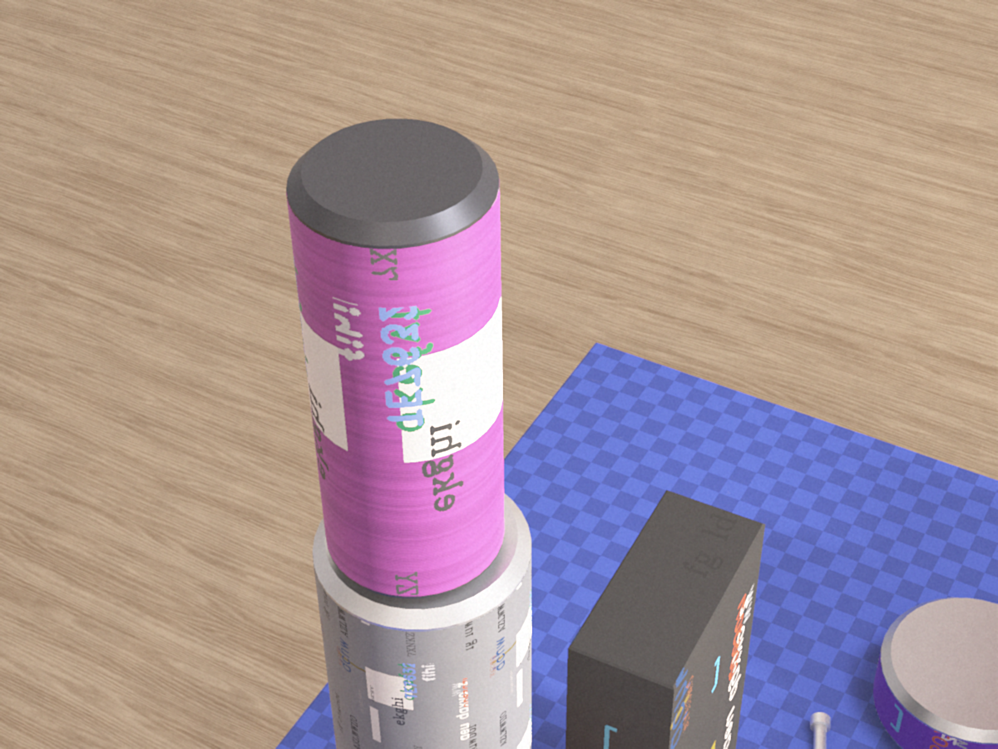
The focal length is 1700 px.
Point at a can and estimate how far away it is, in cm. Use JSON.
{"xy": [402, 350], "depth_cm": 42.5}
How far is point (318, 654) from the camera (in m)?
1.869
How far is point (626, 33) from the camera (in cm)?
286.1
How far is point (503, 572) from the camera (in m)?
0.499
